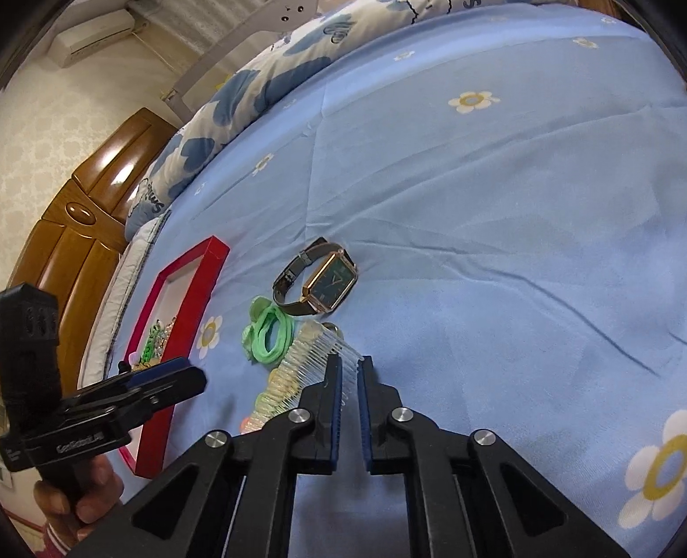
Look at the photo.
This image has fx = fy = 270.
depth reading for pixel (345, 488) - 0.095 meters
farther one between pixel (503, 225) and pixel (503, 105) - Pixel (503, 105)
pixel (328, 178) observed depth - 0.249 meters
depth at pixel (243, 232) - 0.303 meters
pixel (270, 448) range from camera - 0.060 meters
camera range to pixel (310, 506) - 0.096 meters
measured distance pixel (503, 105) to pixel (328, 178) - 0.183 meters
